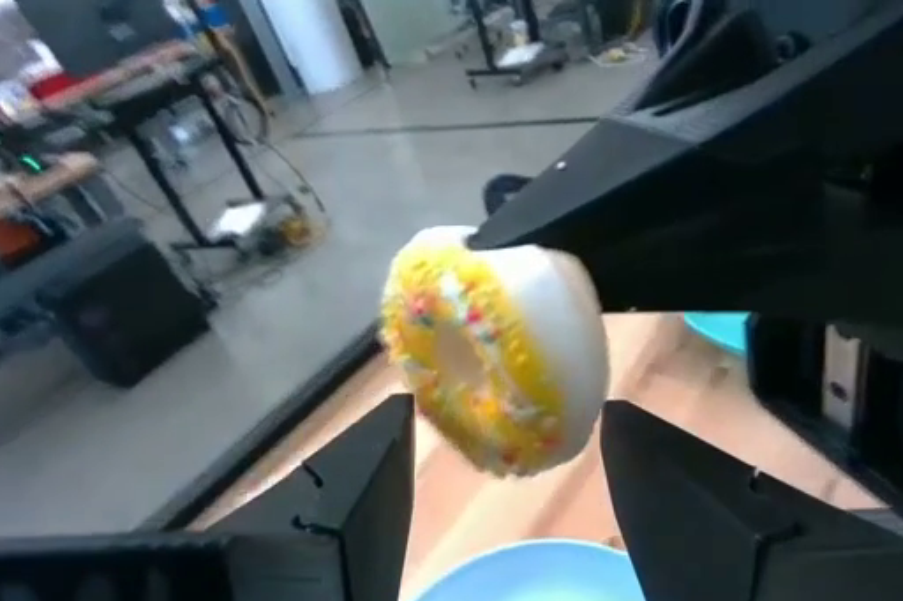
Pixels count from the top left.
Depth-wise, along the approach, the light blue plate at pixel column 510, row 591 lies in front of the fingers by 135 mm.
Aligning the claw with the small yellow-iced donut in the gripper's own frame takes 7 mm to the left and 20 mm up.
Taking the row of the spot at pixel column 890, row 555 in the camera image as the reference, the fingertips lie above it.
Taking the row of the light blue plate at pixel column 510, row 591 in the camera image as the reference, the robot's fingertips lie above it.
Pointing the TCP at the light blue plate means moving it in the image down.
